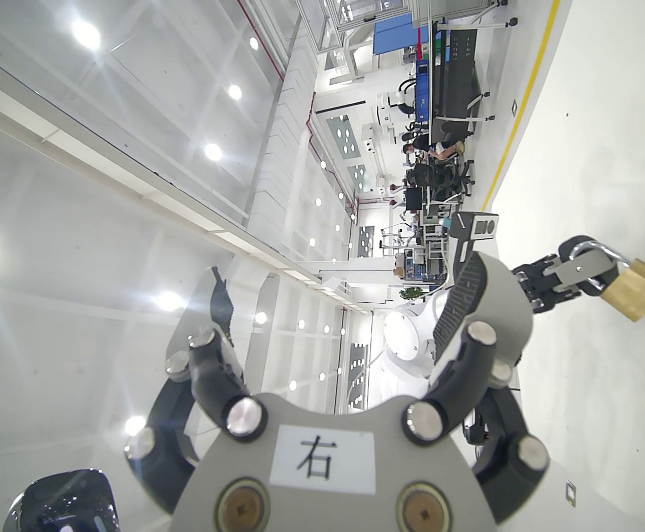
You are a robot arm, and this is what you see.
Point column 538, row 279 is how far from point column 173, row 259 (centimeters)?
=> Around 387 centimeters
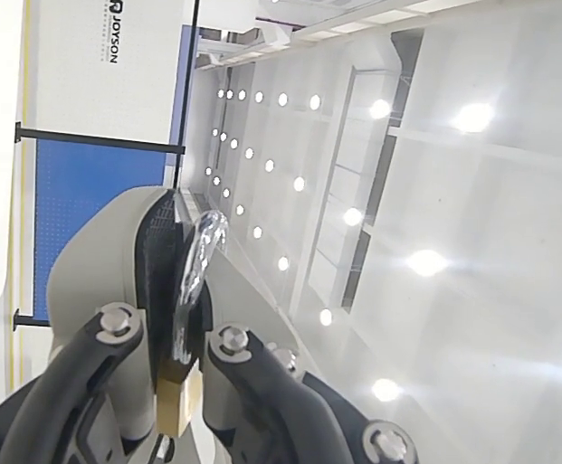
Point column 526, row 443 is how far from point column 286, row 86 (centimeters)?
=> Around 547 centimeters
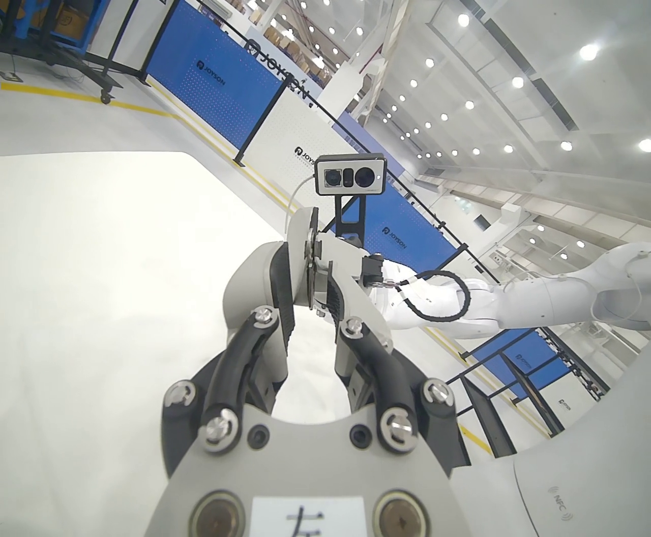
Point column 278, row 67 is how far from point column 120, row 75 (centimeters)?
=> Around 164 centimeters
